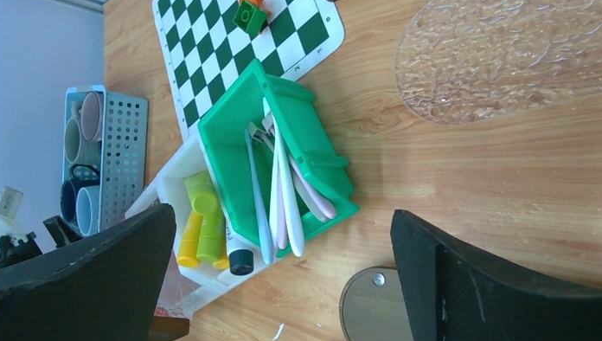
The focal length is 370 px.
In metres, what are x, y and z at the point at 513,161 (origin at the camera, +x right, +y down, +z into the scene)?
(0.169, -0.007, 0.295)

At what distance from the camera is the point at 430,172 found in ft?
1.115

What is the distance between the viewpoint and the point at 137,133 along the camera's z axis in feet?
2.231

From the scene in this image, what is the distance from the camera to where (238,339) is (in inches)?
20.47

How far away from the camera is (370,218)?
381mm

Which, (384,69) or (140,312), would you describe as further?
(384,69)

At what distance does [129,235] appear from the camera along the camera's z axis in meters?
0.107

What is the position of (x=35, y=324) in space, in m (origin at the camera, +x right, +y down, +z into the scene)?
(-0.050, 0.029, 0.068)

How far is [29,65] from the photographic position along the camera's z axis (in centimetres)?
77.2

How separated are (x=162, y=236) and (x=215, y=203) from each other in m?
0.272

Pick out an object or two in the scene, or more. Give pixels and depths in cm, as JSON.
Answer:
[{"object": "green bin", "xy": [315, 148], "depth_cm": 36.4}, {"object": "white bin", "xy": [160, 189], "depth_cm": 50.8}]

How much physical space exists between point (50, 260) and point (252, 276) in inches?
16.96

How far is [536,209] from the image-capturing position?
11.21 inches

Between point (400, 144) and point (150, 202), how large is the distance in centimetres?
38.1

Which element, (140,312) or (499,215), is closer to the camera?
(140,312)

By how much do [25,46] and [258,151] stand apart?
2.132 feet

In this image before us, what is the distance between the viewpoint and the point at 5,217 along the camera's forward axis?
444 mm

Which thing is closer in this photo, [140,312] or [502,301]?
[502,301]
